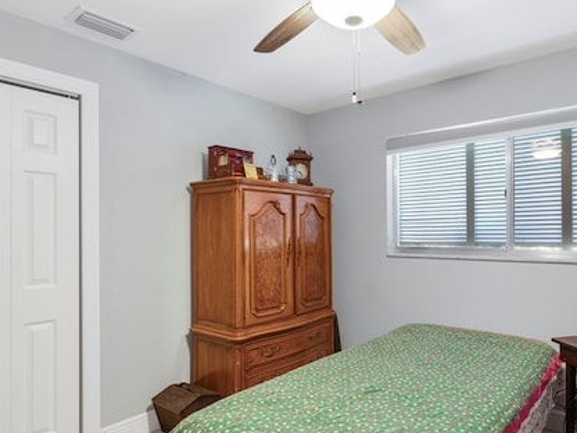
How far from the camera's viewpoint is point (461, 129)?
3.05m

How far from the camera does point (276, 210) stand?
10.4 ft

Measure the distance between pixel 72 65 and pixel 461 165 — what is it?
2.72 m

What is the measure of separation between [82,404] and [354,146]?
2790 mm

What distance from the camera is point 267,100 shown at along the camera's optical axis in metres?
3.74

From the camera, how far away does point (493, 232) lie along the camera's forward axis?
293cm

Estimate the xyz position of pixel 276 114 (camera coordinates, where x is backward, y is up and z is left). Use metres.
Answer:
(-3.86, 0.94, 0.09)

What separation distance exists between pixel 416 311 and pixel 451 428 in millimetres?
1964

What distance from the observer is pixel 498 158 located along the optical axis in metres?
2.91

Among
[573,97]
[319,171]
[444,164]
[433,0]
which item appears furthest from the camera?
[319,171]

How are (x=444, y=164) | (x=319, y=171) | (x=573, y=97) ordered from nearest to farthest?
(x=573, y=97) < (x=444, y=164) < (x=319, y=171)

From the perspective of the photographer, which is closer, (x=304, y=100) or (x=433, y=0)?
(x=433, y=0)

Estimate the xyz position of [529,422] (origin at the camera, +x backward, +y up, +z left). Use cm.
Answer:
(-171, -94, -110)

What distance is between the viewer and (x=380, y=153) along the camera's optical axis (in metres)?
3.54

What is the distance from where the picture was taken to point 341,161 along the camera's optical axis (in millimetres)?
3851

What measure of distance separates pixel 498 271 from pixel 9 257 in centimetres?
304

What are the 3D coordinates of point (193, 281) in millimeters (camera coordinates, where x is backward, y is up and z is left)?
(-3175, -486, 688)

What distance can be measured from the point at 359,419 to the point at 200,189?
2115 millimetres

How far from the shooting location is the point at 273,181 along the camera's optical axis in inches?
126

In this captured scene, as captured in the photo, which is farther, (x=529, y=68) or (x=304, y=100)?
(x=304, y=100)

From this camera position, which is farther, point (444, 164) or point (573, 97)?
point (444, 164)

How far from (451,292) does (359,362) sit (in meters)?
1.32

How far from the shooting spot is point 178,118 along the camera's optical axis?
10.3 feet
